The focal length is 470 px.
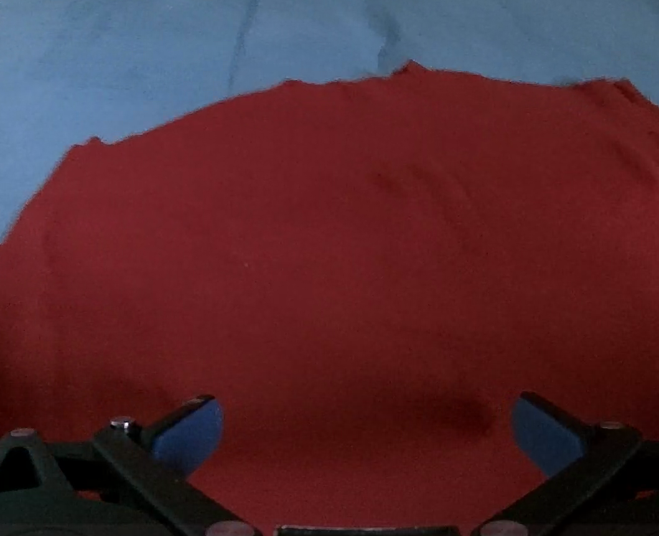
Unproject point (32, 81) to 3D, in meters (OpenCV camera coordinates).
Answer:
(-0.291, -0.183, 0.354)

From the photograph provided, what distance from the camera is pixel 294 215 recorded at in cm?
21.1

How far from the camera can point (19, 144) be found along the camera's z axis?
294 millimetres

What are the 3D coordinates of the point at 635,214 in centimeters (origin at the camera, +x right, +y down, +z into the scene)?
(14.7, -2.8, 18.8)

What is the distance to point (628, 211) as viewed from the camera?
7.48 inches

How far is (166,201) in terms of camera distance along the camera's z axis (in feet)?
0.747

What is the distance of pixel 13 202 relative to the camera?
0.842 feet

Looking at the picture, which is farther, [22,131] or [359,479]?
[22,131]

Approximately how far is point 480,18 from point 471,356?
280 mm

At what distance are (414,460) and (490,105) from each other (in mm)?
194

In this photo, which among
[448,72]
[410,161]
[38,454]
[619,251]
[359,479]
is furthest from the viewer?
[448,72]

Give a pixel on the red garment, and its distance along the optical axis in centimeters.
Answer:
[359, 259], 19.3 centimeters

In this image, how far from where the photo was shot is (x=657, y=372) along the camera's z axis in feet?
0.486

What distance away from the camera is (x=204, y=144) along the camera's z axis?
9.77 inches

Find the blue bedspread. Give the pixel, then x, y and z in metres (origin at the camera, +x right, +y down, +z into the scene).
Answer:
(135, 48), at (-0.172, -0.192, 0.346)

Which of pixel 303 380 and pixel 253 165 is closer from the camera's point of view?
pixel 303 380

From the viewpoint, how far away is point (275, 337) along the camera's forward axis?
17.8 centimetres

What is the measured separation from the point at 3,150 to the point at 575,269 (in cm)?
39.9

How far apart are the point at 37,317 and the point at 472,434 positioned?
0.206 metres
